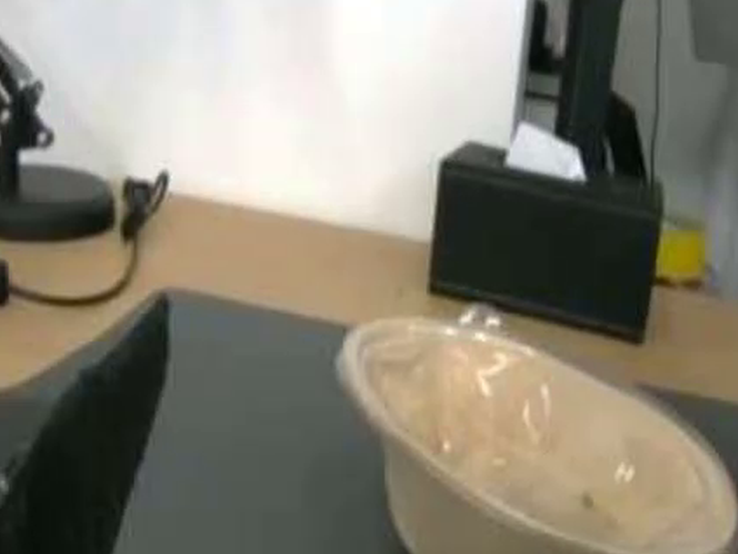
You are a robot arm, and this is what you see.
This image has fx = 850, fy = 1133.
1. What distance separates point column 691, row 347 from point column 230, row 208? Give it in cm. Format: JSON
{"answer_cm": 50}
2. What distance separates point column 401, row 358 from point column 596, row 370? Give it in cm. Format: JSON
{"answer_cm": 27}
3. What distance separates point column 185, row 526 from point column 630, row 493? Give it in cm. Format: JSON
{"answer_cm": 23}
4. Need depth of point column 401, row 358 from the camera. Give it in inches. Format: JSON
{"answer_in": 18}
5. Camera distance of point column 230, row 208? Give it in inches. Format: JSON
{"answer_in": 38}
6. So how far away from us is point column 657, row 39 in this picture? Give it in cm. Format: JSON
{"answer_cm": 306}
